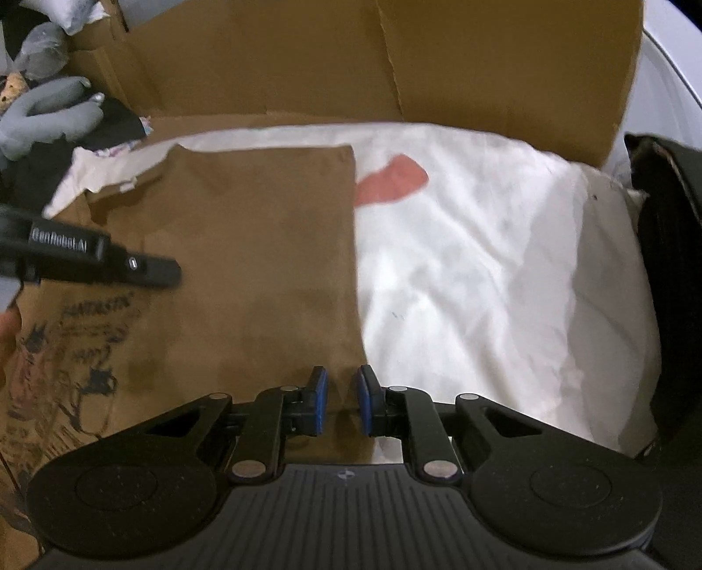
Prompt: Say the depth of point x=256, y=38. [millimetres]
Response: Around 309 millimetres

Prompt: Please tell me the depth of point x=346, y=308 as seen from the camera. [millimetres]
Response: Around 190 millimetres

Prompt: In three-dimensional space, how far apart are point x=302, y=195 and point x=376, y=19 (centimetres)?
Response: Around 20.5 centimetres

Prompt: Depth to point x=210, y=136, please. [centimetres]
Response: Around 36.8 centimetres

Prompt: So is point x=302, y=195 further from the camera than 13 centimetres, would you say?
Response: Yes

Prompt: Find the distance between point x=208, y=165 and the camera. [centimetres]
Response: Around 30.4 centimetres

